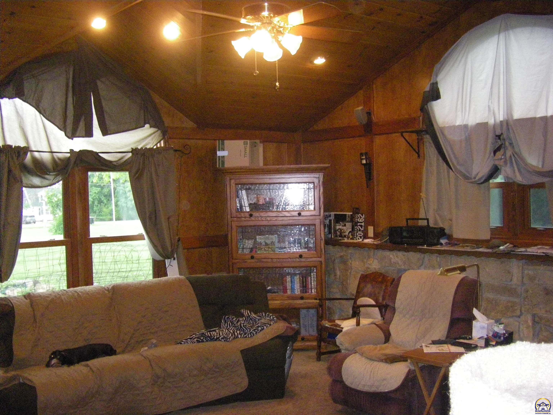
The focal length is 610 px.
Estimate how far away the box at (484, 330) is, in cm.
417.0
